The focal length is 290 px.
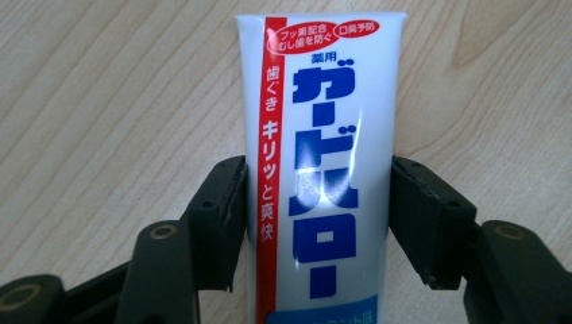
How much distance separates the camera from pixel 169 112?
116 millimetres

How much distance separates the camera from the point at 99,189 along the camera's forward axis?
11.5cm

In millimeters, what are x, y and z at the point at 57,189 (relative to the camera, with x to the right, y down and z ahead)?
(-91, 11, 115)

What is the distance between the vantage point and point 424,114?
4.48 inches

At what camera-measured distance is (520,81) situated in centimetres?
11.4

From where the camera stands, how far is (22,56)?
117mm

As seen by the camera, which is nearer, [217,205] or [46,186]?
[217,205]

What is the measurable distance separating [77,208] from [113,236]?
0.73 inches

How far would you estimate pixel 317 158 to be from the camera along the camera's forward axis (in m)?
0.082

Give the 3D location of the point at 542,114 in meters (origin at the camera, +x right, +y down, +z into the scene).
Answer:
(0.100, -0.019, 0.113)

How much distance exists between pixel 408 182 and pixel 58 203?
0.129 meters

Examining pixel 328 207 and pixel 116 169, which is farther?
pixel 116 169

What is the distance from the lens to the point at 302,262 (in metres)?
0.077

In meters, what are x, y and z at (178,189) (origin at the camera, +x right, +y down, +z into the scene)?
(-0.042, 0.011, 0.115)

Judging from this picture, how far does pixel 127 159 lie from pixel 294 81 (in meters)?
0.073

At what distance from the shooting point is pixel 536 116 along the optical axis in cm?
11.3

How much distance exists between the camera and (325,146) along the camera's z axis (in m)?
0.090

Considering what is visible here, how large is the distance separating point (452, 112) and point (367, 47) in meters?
0.046

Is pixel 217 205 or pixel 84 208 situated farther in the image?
pixel 84 208

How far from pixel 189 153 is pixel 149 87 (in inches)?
1.23

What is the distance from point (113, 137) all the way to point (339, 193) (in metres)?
0.093
